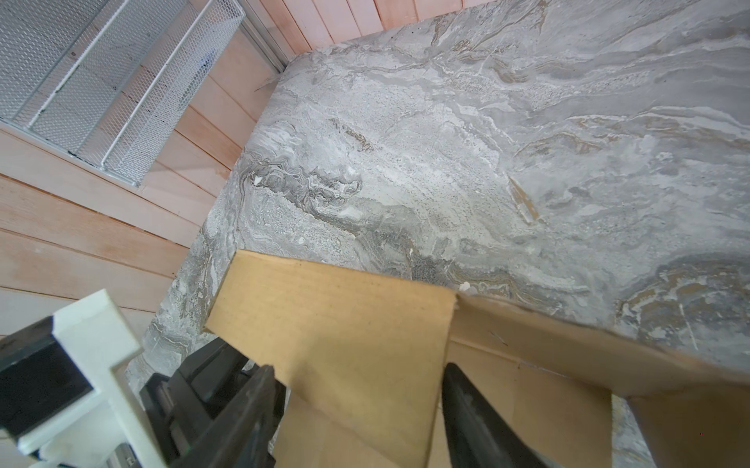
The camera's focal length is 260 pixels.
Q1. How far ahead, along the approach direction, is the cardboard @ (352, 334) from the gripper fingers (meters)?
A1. Close to 0.007 meters.

